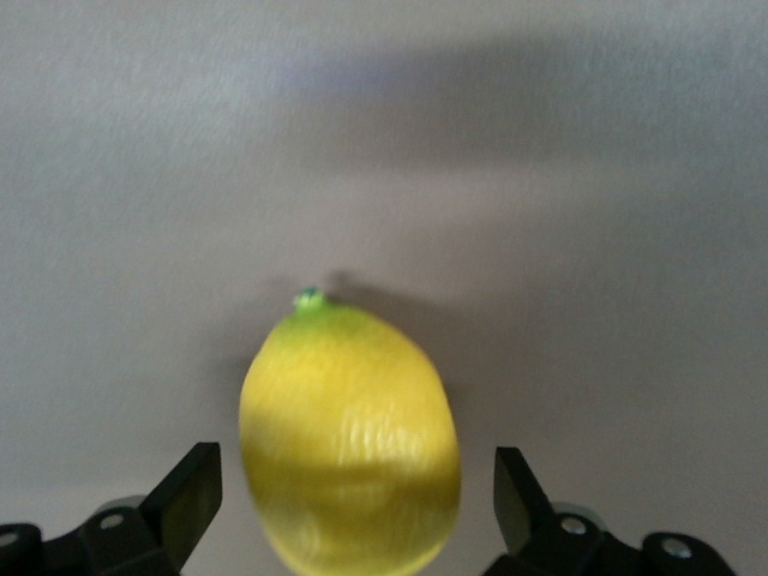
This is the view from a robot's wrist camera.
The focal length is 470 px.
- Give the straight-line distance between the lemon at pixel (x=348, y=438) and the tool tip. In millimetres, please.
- Estimated at 48 mm.
